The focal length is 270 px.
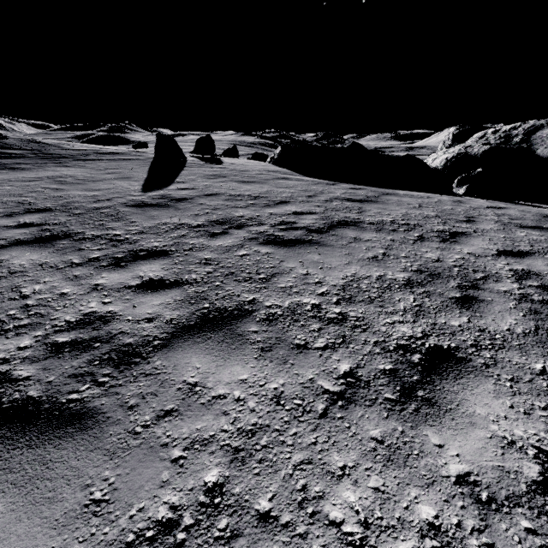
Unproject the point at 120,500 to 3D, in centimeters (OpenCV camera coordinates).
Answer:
(-87, 128, 155)

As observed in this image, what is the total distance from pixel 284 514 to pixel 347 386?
100 cm

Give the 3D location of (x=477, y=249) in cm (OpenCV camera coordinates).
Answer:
(362, -43, 488)

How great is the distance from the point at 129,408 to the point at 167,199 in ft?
21.1

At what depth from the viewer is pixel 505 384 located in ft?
7.55

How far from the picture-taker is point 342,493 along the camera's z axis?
1593 mm

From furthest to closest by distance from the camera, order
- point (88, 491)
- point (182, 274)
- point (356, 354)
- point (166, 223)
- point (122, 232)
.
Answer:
1. point (166, 223)
2. point (122, 232)
3. point (182, 274)
4. point (356, 354)
5. point (88, 491)

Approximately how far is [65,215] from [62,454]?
602 cm

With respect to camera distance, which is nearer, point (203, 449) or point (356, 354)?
point (203, 449)

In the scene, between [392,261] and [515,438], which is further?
[392,261]

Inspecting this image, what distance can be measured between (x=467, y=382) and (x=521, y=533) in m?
1.03

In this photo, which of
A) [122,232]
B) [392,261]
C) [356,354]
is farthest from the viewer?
[122,232]

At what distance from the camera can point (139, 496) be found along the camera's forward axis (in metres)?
1.57

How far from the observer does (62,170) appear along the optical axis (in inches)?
424

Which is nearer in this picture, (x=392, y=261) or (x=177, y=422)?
(x=177, y=422)

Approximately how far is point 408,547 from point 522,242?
234 inches

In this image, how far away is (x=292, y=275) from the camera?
154 inches

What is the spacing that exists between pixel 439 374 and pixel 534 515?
977mm

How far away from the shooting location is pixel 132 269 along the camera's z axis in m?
3.99

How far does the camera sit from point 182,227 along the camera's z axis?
563cm

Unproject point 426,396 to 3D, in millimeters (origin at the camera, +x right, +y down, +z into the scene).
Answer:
(1215, 977, 2178)

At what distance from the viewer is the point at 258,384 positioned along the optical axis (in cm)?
226

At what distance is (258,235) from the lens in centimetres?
532
